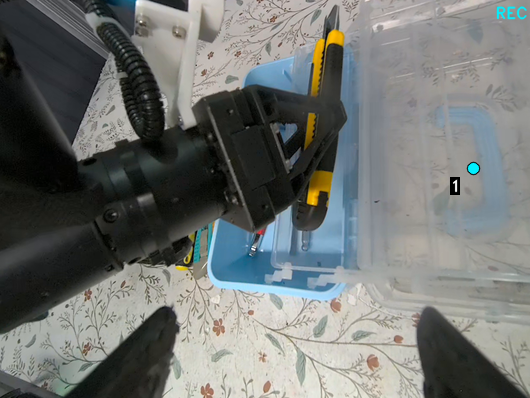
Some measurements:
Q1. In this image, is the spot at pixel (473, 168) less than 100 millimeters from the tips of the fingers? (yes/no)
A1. no

